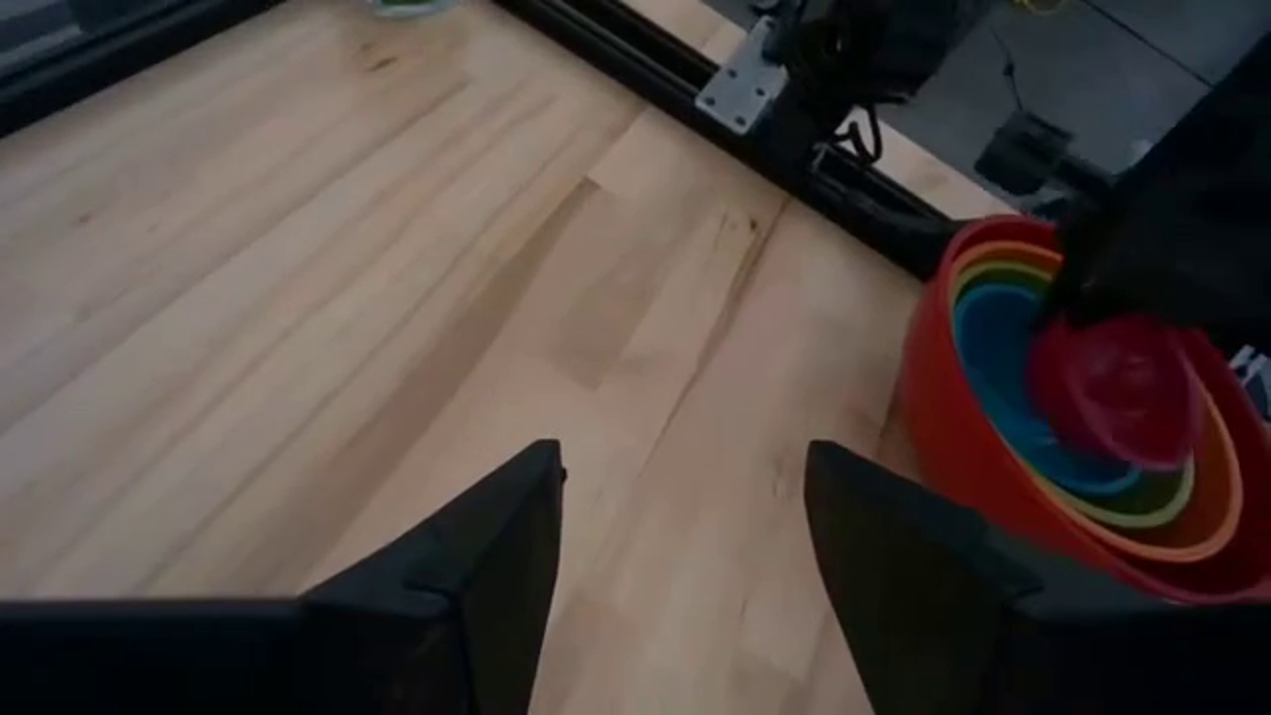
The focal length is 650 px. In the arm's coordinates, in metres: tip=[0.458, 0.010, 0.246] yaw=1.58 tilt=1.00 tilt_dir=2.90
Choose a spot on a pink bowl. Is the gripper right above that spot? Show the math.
Pink bowl: at (1123, 388)
Where the gripper would land: (482, 685)
Error right in the picture: about 0.347 m
Error up in the picture: about 0.163 m
Picture right, in the arm's axes = (cos(yaw), sin(yaw)) = (cos(1.58), sin(1.58)) = (-0.009, 1.000)
Picture up, in the arm's axes = (-sin(yaw), cos(yaw)) = (-1.000, -0.009)
Move = error right * picture right + error up * picture up = 0.347 * (-0.009, 1.000) + 0.163 * (-1.000, -0.009) = (-0.166, 0.346) m
Goal = tip + move = (0.458, 0.010) + (-0.166, 0.346) = (0.292, 0.356) m
Length of the move = sqrt((-0.166)^2 + 0.346^2) = 0.384 m
Lined up (within 0.02 m)? 0.384 >= 0.02, so no
